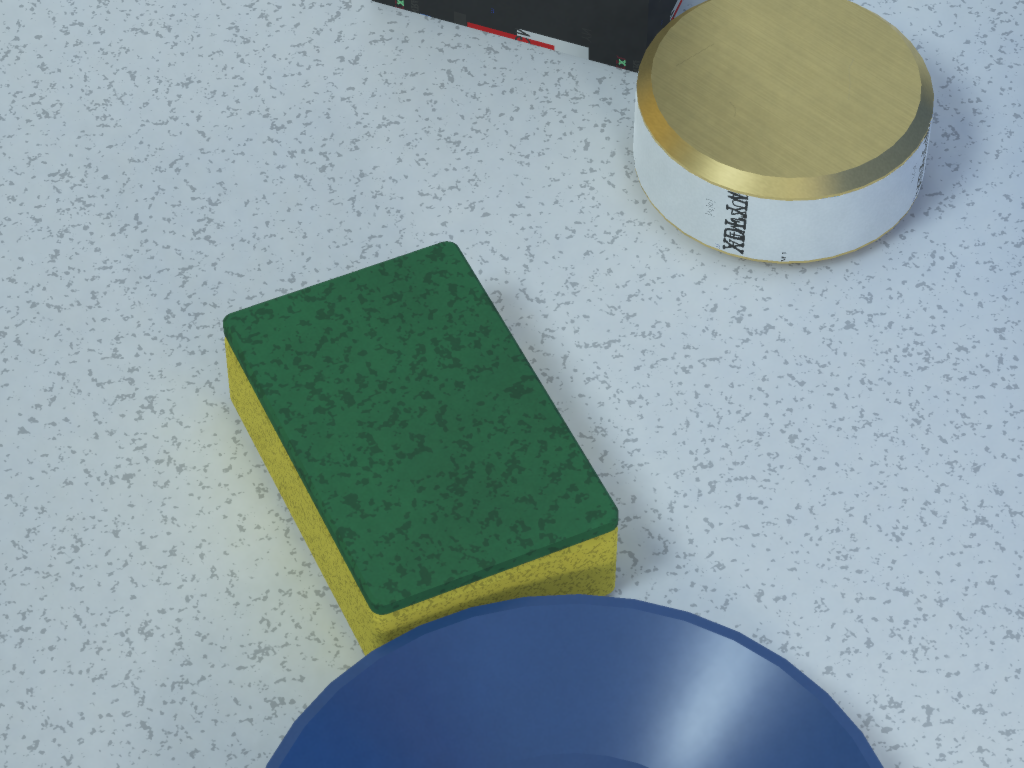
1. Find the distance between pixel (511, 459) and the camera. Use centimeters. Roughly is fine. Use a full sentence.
The camera is separated from pixel (511, 459) by 82 cm.
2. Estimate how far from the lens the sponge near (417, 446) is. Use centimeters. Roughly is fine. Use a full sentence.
The depth of the sponge near (417, 446) is 82 cm.
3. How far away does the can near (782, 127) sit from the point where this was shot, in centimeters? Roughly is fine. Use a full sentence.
The depth of the can near (782, 127) is 89 cm.
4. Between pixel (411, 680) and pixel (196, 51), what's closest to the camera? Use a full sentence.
Between pixel (411, 680) and pixel (196, 51), the one closer to the camera is pixel (411, 680).
